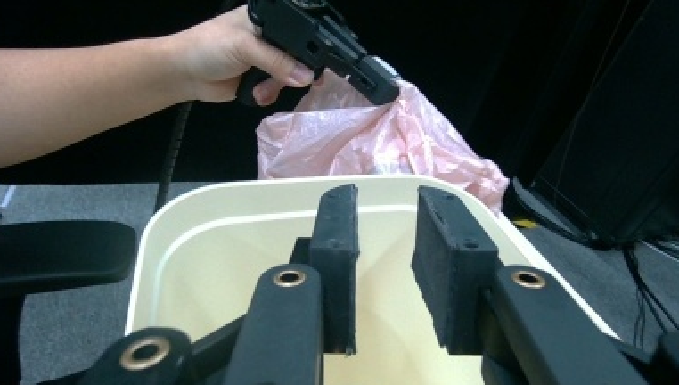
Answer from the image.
**Question:** how far is the point at [548, 241] from the point at [433, 352] in real life
Give it in feet. Just the number.
**Answer:** 5.6

**Question:** Compute the depth of the point at [580, 136] in camera coordinates. Give it in feet. Just the number.
**Answer:** 5.2

**Question:** Does the point at [396, 54] lie farther from the camera than the point at [519, 214]?
**Answer:** No

**Question:** Please compare the point at [433, 352] and the point at [159, 18] and say which is nearer to the camera.
**Answer:** point at [433, 352]

**Question:** Is the camera more than 3 ft away from the point at [548, 241]?
**Answer:** Yes

**Question:** the camera and the point at [562, 173] less than 13 ft apart?
**Answer:** Yes

**Question:** If you stretched a string from the point at [396, 54] straight to the point at [519, 214], how long would it be? Give it in feet. Just the number.
**Answer:** 3.3

